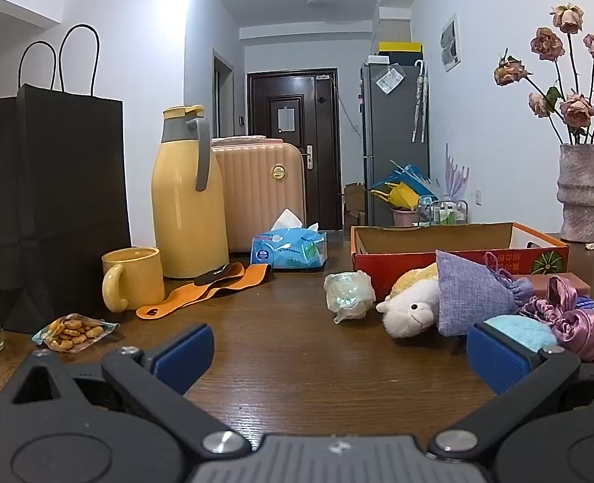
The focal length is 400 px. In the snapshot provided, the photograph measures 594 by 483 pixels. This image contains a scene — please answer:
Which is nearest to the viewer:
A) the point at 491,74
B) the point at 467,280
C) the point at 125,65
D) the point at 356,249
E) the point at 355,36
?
the point at 467,280

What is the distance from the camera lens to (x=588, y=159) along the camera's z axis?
72.2 centimetres

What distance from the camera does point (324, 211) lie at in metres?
5.18

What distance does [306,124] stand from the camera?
16.345 ft

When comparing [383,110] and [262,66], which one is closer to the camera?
[383,110]

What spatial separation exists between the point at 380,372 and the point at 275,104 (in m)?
4.99

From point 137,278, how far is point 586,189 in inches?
36.75

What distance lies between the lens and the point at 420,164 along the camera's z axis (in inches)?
129.11

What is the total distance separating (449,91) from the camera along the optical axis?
2.51 metres

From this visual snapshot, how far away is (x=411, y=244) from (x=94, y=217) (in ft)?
1.87

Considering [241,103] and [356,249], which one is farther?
[241,103]

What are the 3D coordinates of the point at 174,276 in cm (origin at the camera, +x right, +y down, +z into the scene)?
(-22.4, 6.5, 70.2)

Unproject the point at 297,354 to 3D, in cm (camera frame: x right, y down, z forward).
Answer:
(-0.2, 11.9, 41.1)

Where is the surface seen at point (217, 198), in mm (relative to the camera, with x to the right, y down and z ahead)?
(-147, -79, 721)

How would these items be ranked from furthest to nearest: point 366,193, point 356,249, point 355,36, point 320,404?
point 355,36, point 366,193, point 356,249, point 320,404

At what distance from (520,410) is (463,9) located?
2.61 metres

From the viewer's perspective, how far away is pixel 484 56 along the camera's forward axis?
1.78m

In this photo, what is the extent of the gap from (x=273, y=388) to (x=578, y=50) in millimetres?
1333

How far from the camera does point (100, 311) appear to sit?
1.782 ft

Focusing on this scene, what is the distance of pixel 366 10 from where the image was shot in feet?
13.07

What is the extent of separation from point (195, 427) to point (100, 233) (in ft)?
1.93

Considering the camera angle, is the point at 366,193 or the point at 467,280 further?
the point at 366,193

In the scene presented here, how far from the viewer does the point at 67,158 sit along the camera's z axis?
0.49 meters
